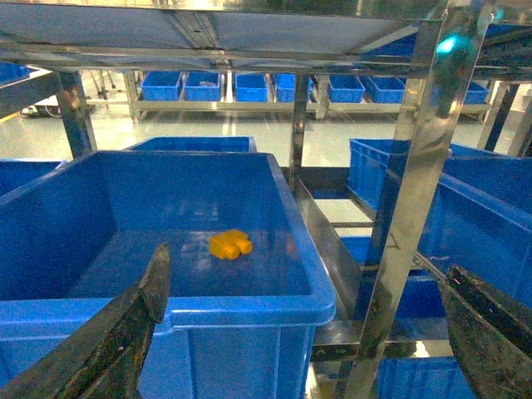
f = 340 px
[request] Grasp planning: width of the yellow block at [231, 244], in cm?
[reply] 7.5 centimeters, roughly.
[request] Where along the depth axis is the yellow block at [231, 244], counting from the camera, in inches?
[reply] Looks like 23.9 inches.
